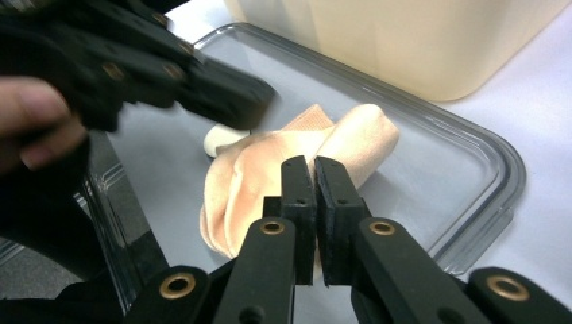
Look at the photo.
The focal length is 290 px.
Q: Is it the case that the fabric @ (x=270, y=168) lies farther from the camera than point (x=99, y=87)?
A. No
B. Yes
A: B
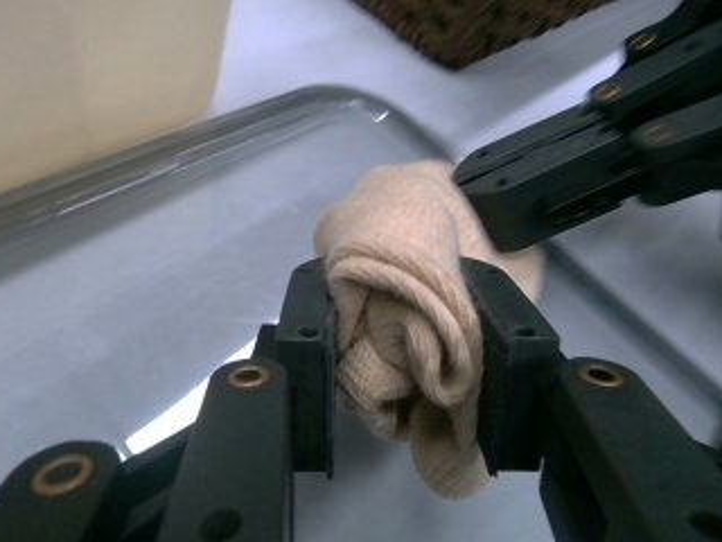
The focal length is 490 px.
Q: Is it the case that the rolled beige sock @ (x=418, y=328) lies farther from the camera than point (x=673, y=120)?
A. Yes
B. No
A: B
